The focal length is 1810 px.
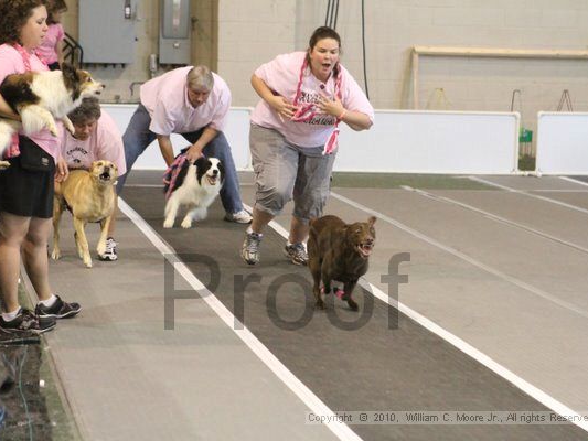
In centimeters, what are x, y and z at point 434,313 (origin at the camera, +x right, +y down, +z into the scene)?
(75, 50, 970)

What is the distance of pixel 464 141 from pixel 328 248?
11.5 meters

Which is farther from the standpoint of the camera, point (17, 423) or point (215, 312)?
point (215, 312)

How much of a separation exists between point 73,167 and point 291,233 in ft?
4.75

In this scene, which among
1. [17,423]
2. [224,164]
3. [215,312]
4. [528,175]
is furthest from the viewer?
[528,175]

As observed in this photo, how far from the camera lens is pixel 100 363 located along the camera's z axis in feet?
25.6

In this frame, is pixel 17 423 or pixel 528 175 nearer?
pixel 17 423

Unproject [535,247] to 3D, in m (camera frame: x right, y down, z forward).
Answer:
(1.74, 0.19, 13.09)

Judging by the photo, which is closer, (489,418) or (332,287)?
(489,418)

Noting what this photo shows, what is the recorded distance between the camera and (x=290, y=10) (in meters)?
23.7

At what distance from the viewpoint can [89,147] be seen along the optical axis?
11245mm

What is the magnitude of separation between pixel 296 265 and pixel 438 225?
320 centimetres

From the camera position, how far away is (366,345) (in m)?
8.56

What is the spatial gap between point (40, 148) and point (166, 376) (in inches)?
45.3

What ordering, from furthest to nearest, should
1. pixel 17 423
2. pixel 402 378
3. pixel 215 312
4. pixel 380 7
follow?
pixel 380 7, pixel 215 312, pixel 402 378, pixel 17 423

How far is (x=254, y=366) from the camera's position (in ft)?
25.9

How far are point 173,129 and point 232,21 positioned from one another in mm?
10506

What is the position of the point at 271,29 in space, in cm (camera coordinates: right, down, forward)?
(-29, -250, 2366)

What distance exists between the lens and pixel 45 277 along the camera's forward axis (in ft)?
28.0

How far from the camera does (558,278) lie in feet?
37.2

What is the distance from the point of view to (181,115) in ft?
42.6

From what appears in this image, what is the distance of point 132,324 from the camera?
8.96 meters

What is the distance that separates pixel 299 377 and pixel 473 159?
13.4 m
